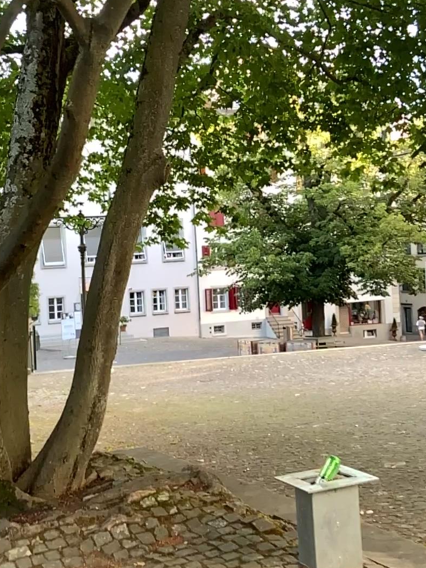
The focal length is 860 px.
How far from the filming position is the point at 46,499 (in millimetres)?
4911

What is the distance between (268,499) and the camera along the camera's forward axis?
16.2 feet

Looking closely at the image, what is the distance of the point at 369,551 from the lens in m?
4.23

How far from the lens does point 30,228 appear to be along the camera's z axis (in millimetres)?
4461

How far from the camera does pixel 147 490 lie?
5043 millimetres

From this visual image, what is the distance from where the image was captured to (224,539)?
4.31 m

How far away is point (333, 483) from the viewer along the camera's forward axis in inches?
158
